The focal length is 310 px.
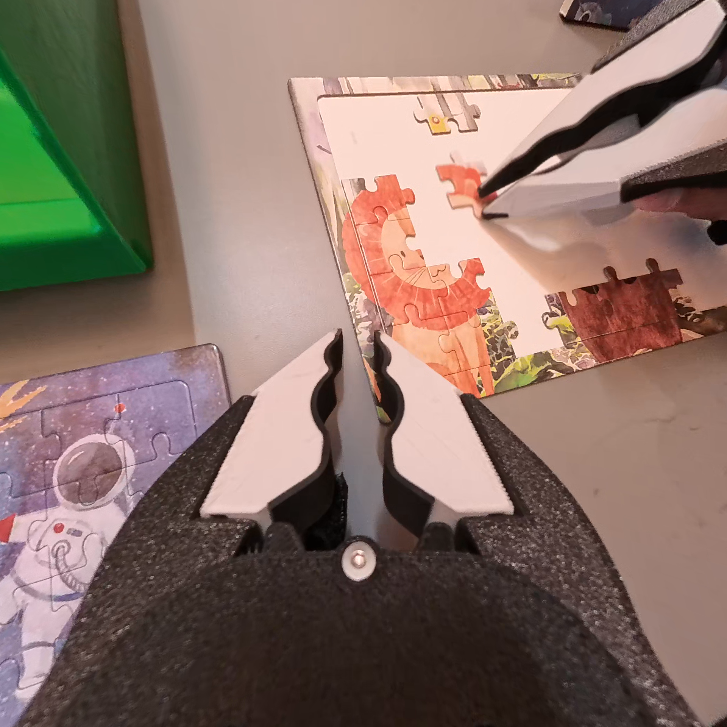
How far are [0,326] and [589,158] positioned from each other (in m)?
0.27

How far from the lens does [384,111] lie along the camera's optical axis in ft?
0.64

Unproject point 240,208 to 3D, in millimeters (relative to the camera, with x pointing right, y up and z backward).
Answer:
(-66, 83, -164)

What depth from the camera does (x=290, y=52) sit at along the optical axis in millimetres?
195

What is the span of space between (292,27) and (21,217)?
0.696ft

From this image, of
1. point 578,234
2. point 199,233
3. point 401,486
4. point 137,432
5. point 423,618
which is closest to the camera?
point 423,618

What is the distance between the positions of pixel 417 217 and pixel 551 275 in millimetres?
89

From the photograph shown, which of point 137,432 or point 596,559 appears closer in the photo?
point 596,559

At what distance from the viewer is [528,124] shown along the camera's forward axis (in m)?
0.21

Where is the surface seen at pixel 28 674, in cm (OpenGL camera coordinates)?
(-11.4, -10.6, -10.4)

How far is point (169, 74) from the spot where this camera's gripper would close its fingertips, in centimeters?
19.1

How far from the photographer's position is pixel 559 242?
0.632ft

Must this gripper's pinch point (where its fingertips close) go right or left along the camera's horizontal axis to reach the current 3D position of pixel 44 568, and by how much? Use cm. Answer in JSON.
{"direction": "left", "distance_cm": 11.6}

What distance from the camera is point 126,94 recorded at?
6.32 inches

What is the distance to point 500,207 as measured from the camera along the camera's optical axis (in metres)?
0.17

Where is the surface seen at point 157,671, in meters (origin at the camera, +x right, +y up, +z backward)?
(-0.027, -0.041, -0.040)

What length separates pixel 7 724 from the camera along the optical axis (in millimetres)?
100

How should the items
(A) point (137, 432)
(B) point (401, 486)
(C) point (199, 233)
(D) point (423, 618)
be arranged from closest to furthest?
(D) point (423, 618)
(B) point (401, 486)
(A) point (137, 432)
(C) point (199, 233)

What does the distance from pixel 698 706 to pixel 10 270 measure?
334 millimetres

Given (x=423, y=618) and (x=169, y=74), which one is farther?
(x=169, y=74)

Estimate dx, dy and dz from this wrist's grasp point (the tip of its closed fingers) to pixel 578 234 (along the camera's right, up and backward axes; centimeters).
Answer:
(13.9, 6.9, -4.4)

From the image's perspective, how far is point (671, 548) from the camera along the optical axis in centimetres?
15.6

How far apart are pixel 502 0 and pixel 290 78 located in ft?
0.65

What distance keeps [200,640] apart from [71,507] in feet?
0.38

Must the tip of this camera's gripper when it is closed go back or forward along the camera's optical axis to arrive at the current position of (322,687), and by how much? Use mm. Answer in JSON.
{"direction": "back", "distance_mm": 114}

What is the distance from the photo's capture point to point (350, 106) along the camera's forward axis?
19.2cm

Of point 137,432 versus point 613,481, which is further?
point 613,481
